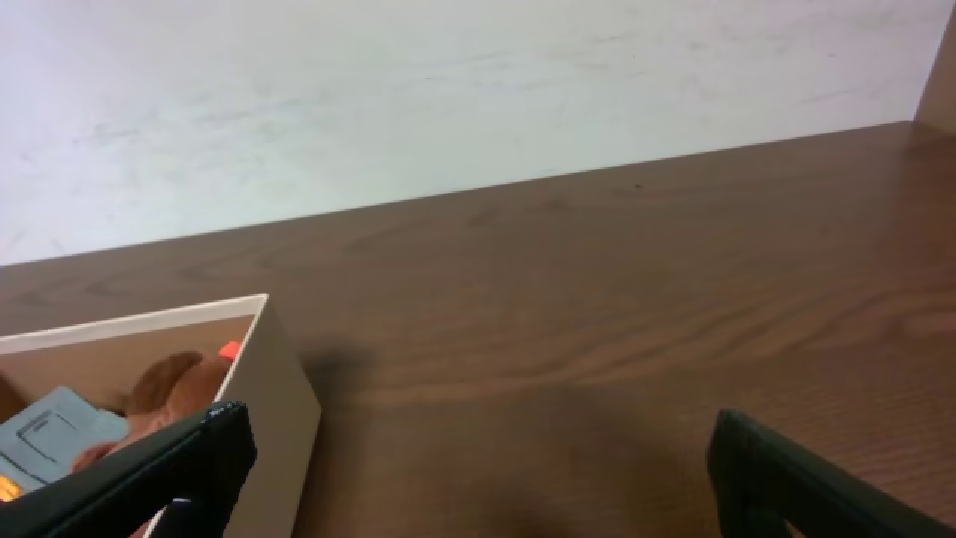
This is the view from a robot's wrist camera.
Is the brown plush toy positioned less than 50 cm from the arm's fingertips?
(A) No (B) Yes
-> B
